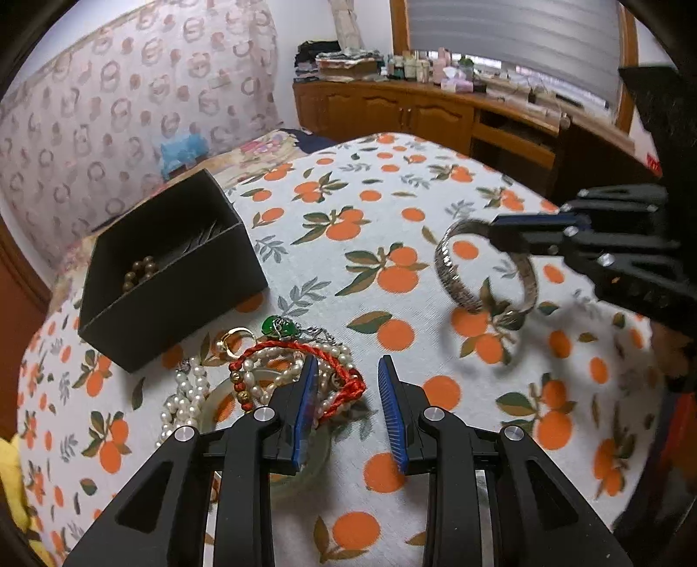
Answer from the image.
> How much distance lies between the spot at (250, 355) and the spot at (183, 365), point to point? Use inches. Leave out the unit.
2.2
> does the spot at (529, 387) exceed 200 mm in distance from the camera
no
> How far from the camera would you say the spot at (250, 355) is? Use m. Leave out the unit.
0.136
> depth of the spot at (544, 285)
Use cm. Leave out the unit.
16.5
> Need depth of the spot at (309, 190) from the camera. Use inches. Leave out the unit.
10.1
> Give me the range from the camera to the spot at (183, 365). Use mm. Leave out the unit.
145
